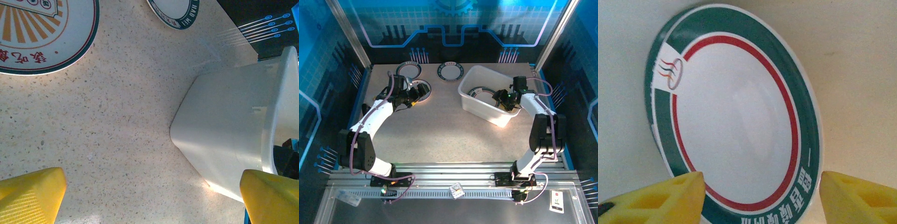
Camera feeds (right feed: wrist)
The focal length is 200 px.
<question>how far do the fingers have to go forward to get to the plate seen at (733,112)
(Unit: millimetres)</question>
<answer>86 mm.</answer>
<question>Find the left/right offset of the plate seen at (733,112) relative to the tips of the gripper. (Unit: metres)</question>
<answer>0.024 m to the left.</answer>
